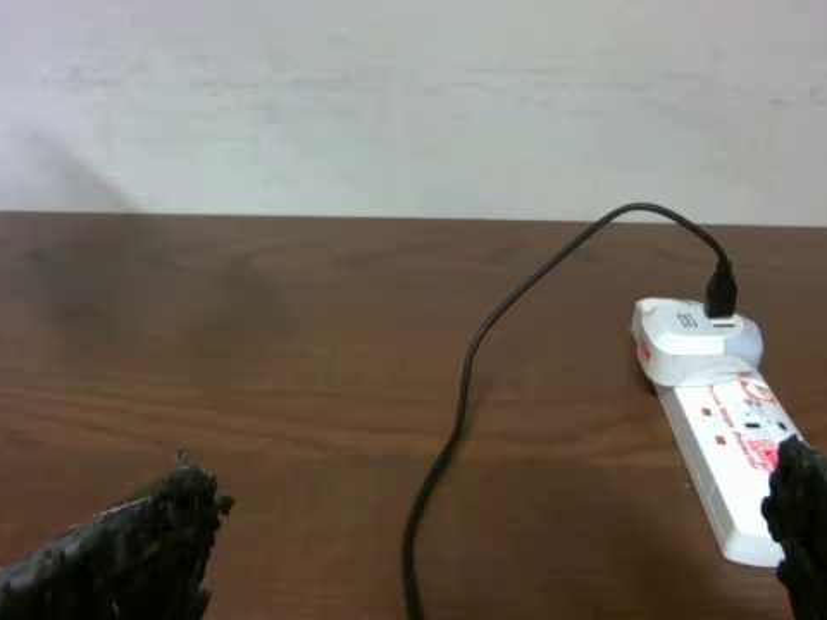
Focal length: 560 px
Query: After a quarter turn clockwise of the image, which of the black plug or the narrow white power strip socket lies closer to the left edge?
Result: the narrow white power strip socket
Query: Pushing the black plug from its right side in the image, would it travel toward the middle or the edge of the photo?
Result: the middle
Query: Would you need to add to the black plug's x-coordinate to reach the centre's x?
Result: no
